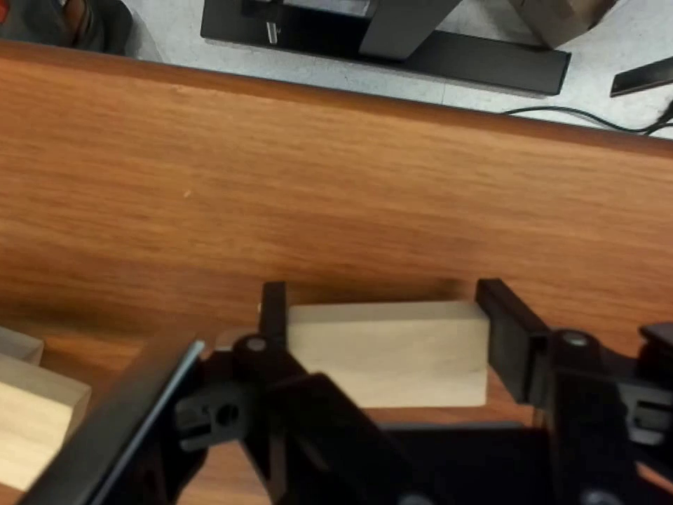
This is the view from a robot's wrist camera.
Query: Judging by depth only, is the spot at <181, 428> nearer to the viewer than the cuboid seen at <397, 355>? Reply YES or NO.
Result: YES.
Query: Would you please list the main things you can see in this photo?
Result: I can see a black gripper, pale wooden blocks, a brown wood-grain surface, a shoe, a black metal base and a cable on a light floor.
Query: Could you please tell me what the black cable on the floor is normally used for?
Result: A cable like that is normally used to carry power or signals to a device.
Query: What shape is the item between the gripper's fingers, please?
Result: A rectangular block.
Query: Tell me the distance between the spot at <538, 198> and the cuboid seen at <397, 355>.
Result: approx 6.9 centimetres
